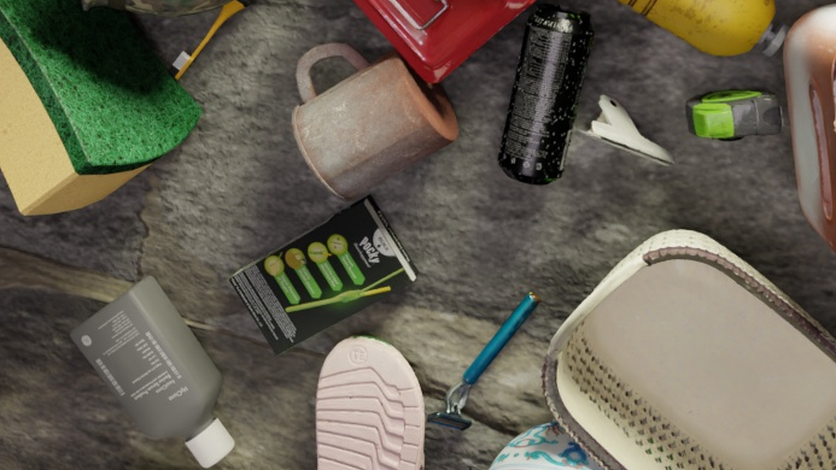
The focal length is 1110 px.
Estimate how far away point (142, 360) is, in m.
0.992
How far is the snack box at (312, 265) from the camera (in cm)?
96.2
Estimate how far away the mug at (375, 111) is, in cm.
88.6
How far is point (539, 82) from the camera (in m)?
0.836
